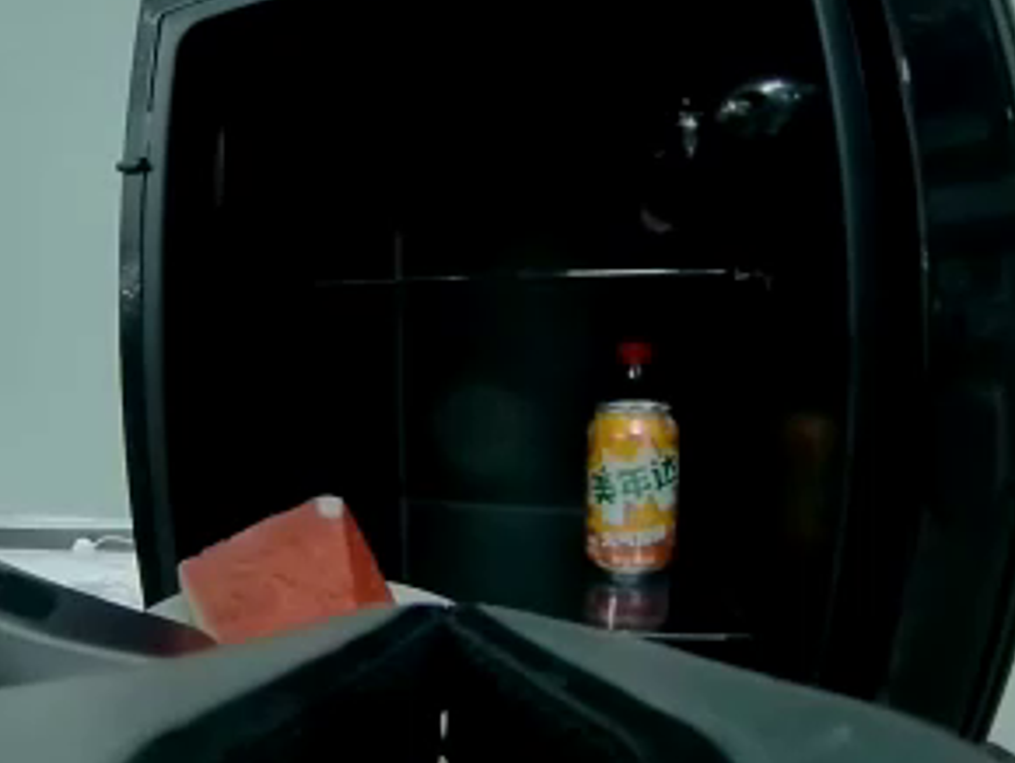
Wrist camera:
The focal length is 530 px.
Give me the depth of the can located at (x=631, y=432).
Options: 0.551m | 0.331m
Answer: 0.331m
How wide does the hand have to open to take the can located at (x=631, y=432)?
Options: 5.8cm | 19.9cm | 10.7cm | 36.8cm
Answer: 5.8cm
